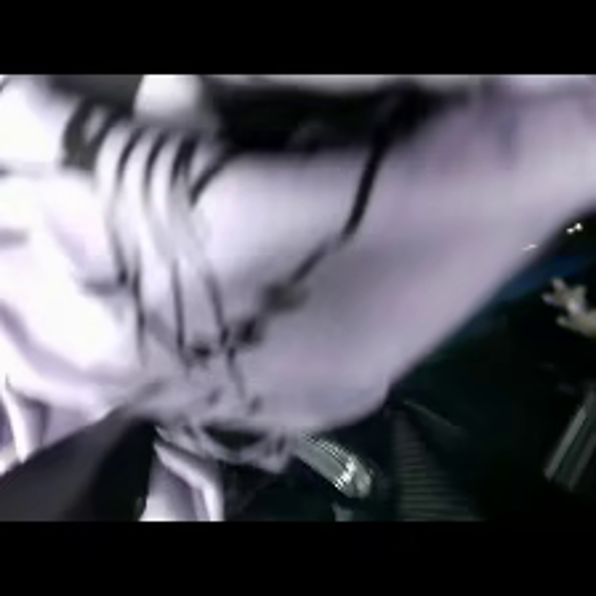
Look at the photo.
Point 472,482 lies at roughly 14.0 cm from the camera.
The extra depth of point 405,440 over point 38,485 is 2.6 cm.
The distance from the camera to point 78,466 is 14.3 cm.
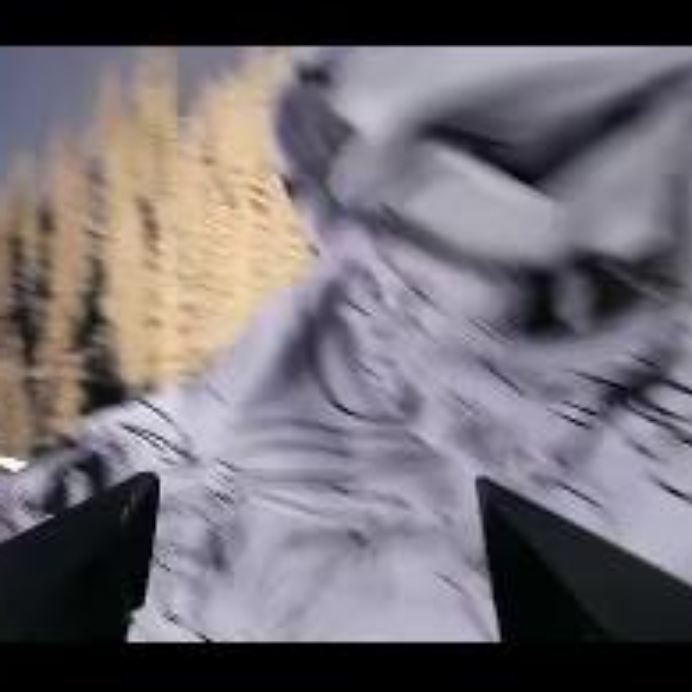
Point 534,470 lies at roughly 34.8 cm from the camera.
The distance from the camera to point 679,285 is 31.6 cm.
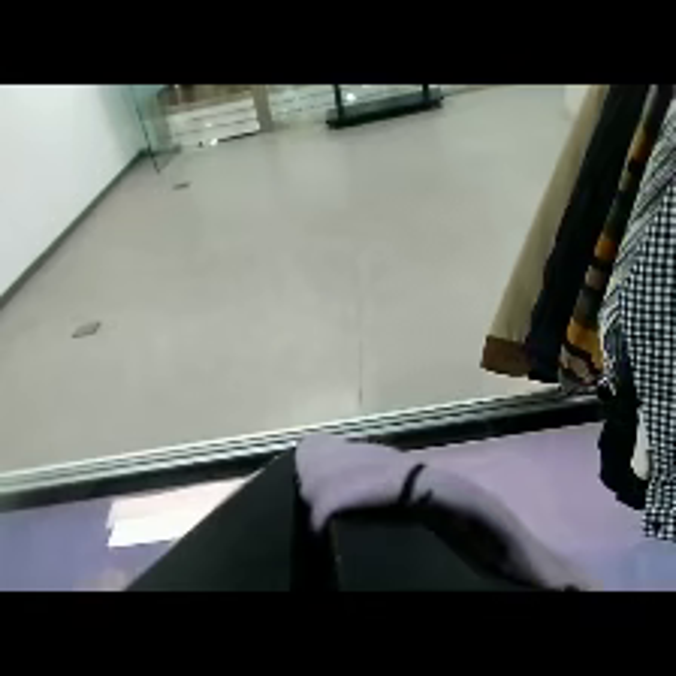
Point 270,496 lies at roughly 16.2 cm from the camera.
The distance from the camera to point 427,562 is 13.0 cm.
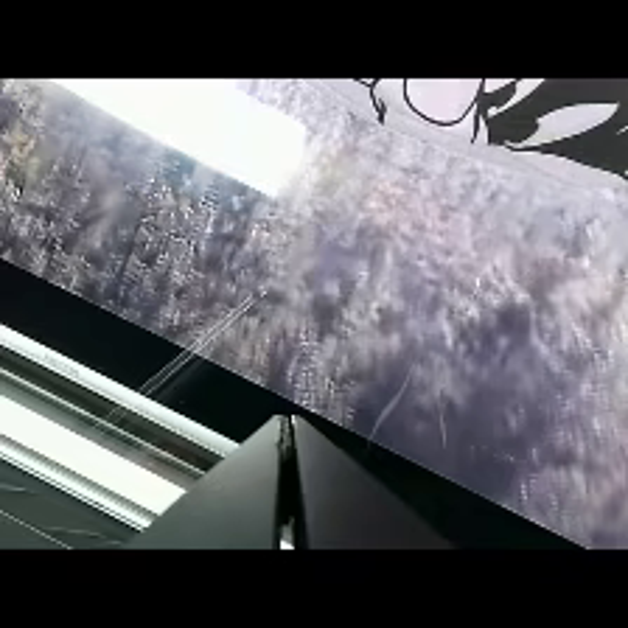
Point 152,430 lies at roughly 39.1 cm from the camera.
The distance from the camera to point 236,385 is 36.3 cm.
